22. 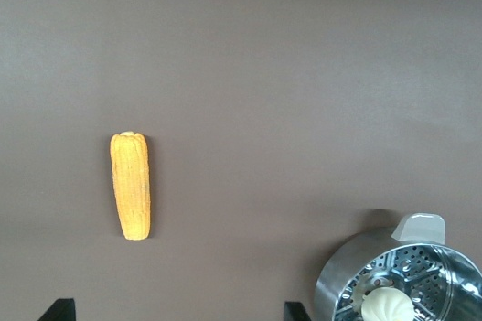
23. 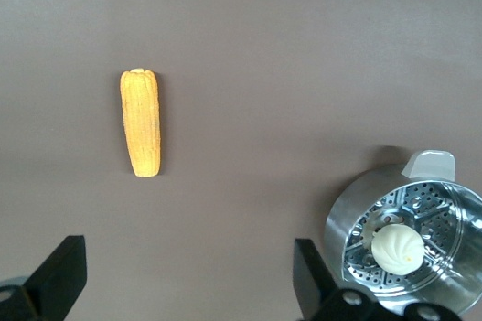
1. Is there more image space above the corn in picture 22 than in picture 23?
yes
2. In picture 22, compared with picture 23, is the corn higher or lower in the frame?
lower
